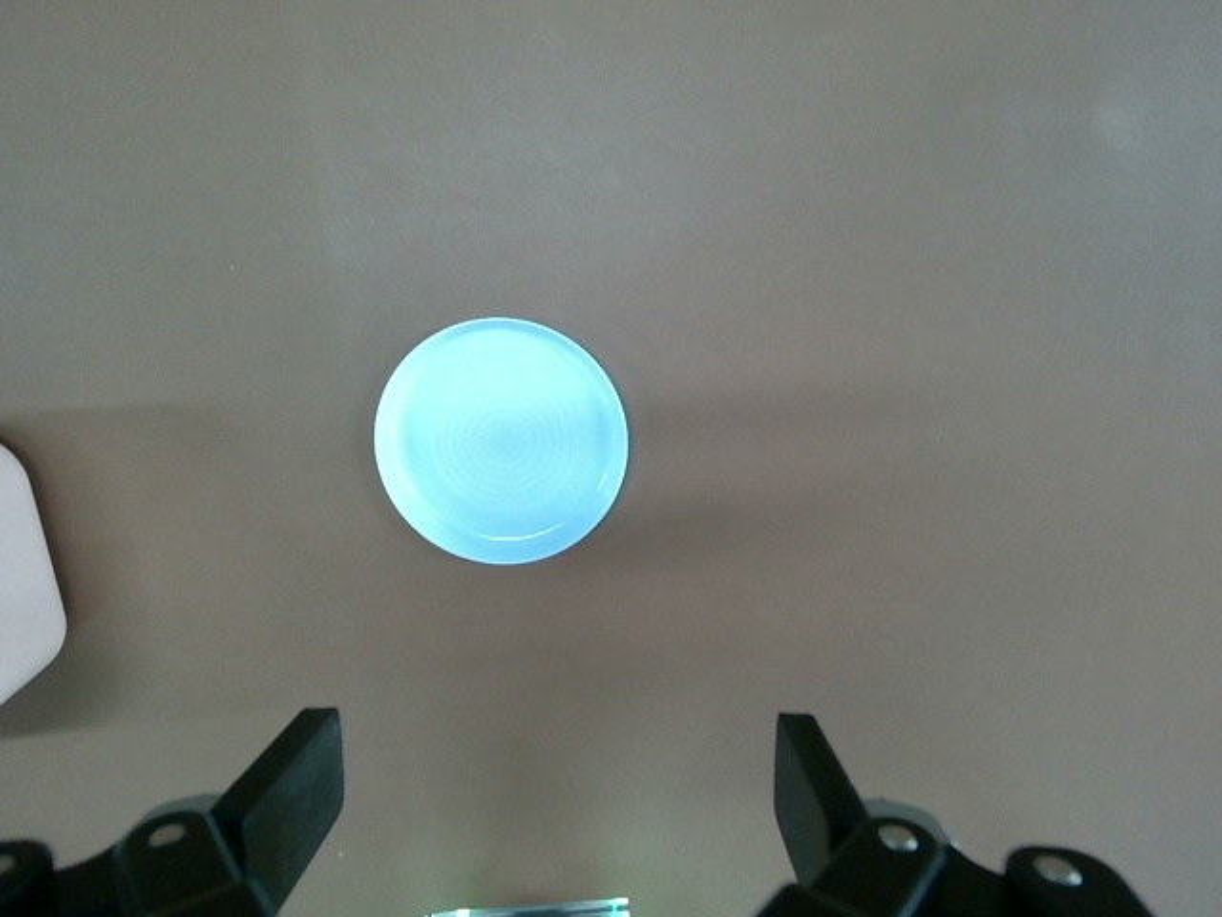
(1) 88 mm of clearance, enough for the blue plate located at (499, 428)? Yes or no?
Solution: No
